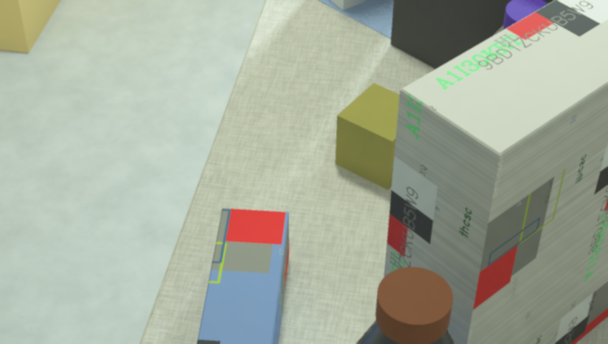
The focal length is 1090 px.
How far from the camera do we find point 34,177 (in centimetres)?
193.8

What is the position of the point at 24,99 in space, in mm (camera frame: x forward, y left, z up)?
(2097, 540, 139)

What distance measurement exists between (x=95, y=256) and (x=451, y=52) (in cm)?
112.7

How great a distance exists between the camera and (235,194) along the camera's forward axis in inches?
28.10

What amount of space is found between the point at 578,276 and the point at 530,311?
40 millimetres

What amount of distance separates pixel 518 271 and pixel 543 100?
9.2 cm

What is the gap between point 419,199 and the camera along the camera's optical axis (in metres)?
0.49

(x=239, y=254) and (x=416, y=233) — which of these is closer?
(x=416, y=233)

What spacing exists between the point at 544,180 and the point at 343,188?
0.846 ft

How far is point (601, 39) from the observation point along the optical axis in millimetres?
488

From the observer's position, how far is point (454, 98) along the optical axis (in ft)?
1.50

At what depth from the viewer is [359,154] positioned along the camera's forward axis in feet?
2.35

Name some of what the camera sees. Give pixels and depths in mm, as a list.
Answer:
- cube (368, 135): 699 mm

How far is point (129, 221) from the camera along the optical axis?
185.8 cm

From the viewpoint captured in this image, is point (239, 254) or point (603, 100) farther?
point (239, 254)

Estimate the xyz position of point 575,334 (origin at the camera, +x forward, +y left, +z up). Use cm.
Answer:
(61.5, -15.4, -9.2)

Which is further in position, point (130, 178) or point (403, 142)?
point (130, 178)

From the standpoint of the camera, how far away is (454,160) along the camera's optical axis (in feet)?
1.49
